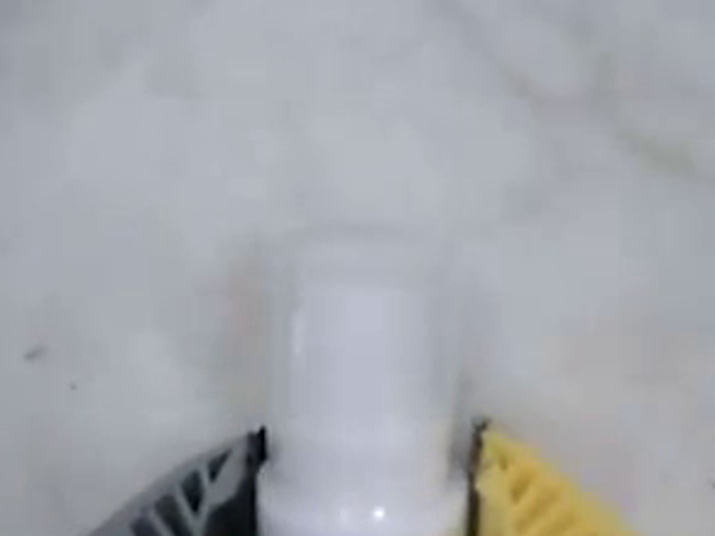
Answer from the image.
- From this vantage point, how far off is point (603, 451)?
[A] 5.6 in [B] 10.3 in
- A
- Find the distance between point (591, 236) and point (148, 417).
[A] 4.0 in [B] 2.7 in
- B
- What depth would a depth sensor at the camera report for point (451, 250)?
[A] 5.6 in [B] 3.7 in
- A
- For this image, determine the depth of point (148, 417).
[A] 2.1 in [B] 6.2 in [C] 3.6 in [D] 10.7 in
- B
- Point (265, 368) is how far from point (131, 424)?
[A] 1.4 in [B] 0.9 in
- B
